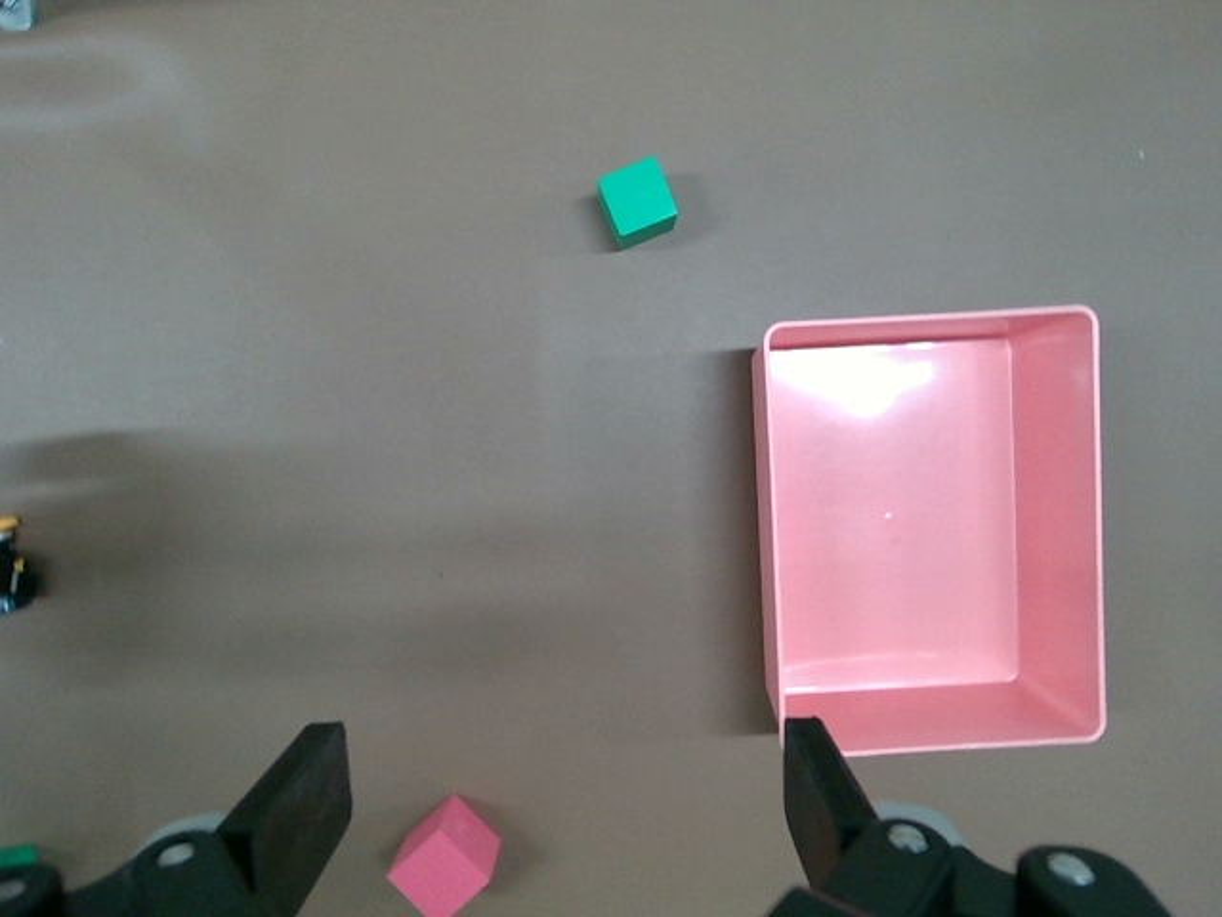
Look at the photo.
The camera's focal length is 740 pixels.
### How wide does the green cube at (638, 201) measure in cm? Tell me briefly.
The real width of the green cube at (638, 201) is roughly 5.2 cm.

